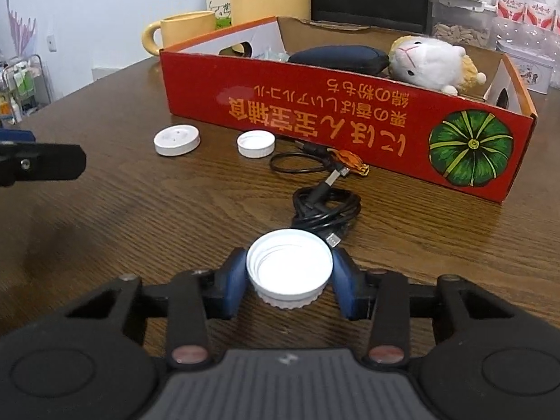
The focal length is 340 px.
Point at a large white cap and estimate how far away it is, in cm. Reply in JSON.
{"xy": [290, 263], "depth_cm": 12.1}
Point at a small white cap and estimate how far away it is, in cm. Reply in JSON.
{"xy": [175, 141], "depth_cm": 27.1}
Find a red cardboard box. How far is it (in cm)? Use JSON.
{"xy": [463, 143], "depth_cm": 20.3}
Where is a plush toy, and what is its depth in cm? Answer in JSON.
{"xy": [433, 63], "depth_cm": 25.3}
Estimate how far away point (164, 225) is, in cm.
20.1
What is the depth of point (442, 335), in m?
0.072
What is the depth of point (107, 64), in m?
1.129
